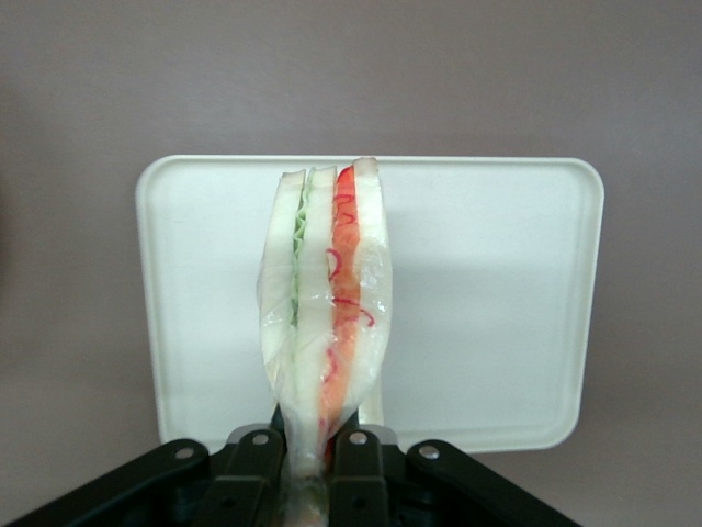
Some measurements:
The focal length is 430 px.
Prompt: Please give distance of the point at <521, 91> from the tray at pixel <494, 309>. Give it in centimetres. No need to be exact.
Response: 18 centimetres

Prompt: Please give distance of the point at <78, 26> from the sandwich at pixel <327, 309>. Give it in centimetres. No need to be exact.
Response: 32 centimetres

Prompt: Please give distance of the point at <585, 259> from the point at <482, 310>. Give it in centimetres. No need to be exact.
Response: 10 centimetres

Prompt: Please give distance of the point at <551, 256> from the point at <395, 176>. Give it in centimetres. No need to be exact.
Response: 15 centimetres

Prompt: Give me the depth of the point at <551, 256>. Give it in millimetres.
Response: 369 millimetres

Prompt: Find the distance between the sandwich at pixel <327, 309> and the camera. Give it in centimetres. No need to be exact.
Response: 14 centimetres

